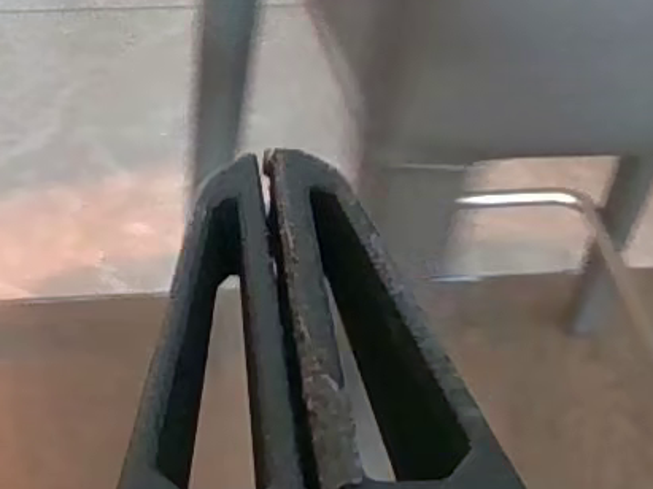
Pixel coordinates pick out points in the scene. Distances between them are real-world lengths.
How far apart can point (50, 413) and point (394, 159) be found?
2.072ft

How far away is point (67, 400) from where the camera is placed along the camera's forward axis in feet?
3.002

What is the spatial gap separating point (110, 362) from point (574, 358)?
1.467 feet

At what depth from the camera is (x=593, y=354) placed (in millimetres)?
1038

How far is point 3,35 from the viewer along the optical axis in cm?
134.5

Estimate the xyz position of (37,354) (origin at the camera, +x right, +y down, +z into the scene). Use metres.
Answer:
(-0.277, 0.105, 0.950)

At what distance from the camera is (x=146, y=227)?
1.094 metres

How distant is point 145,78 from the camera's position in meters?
1.307

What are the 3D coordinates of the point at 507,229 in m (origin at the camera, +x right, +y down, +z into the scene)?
(0.192, -0.017, 1.154)

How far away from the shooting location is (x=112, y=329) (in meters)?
0.985

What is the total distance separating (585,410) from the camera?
986 mm

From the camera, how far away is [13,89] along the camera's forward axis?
126.0 cm

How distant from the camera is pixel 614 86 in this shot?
1.176 feet

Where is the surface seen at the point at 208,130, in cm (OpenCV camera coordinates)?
(-9.2, -8.7, 77.5)
